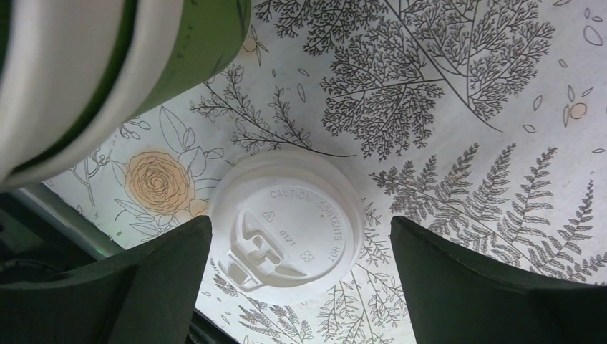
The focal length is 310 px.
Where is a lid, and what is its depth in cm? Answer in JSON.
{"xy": [287, 213], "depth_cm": 15.9}
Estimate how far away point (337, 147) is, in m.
0.159
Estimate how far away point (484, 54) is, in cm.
13.8
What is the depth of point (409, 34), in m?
0.137
